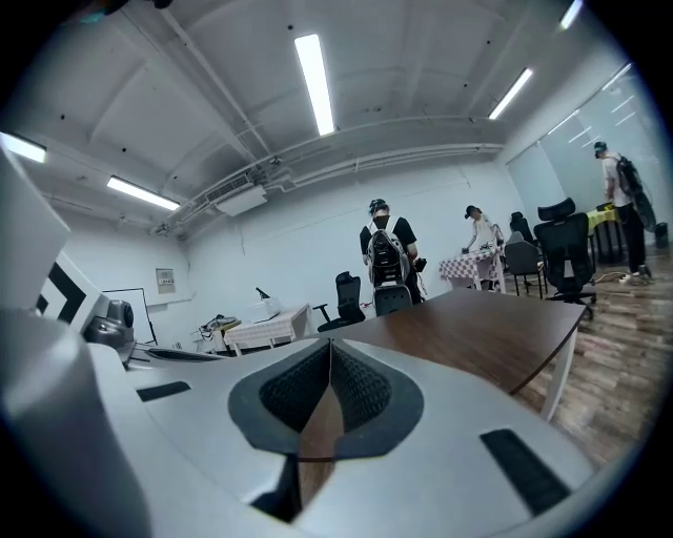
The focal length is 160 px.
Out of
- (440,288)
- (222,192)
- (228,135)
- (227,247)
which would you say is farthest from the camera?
(227,247)

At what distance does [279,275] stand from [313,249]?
0.82 meters

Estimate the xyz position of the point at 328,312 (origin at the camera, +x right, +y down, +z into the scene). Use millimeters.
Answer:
(-72, 865, 2748)

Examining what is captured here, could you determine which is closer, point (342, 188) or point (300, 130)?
point (300, 130)

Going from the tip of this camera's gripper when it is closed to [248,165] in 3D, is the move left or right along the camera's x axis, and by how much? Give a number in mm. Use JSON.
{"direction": "left", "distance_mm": 1216}

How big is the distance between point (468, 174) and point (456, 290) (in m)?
3.51

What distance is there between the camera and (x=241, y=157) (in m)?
2.23

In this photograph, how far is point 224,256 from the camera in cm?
306.2

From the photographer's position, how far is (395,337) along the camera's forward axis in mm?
635

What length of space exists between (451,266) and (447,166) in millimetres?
2270

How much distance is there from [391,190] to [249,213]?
291.2 cm

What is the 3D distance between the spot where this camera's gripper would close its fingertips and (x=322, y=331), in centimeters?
205.1

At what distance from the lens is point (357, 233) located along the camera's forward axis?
2794mm

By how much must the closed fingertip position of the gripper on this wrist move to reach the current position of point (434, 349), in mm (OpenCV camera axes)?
(356, 240, 344)

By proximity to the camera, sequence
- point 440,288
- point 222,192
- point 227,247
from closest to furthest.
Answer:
point 222,192 < point 440,288 < point 227,247

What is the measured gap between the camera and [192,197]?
2.50m

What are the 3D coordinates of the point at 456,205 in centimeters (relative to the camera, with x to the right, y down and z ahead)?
(248.2, -117.1, 260.2)

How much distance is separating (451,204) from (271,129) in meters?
3.54

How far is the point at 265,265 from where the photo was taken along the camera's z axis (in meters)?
2.94

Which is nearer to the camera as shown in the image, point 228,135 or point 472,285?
point 228,135

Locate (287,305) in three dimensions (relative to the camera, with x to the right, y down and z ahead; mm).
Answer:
(-834, 766, 2834)

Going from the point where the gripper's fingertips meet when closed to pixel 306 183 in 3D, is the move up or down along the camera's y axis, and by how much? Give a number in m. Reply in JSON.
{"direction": "up", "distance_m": 1.439}

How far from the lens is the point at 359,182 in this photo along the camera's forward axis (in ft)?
9.41

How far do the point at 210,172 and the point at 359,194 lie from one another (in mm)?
2793

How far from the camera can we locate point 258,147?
2235 mm

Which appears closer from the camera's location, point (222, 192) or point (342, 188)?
point (222, 192)

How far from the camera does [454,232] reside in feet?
8.45
